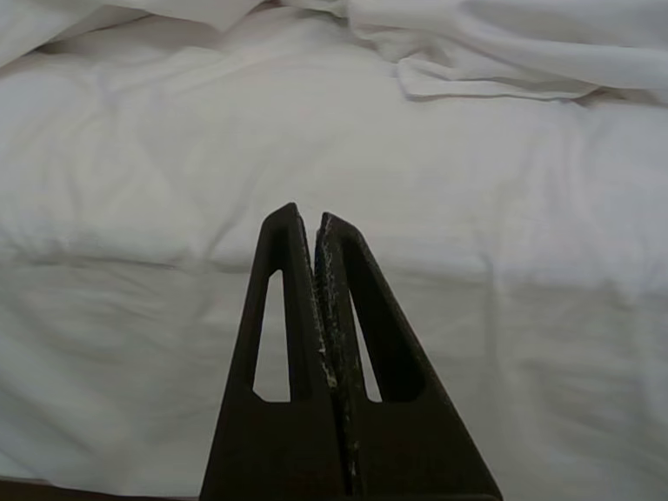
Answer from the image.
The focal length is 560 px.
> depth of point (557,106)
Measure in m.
The depth is 0.357 m.
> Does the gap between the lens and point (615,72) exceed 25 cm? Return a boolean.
true
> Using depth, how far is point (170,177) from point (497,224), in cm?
I'd say 18.0 cm.
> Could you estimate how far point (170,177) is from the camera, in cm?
Point (170,177) sits about 31.5 cm away.
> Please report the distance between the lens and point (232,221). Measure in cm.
It's about 30.7 cm away.
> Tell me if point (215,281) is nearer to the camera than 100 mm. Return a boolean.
false
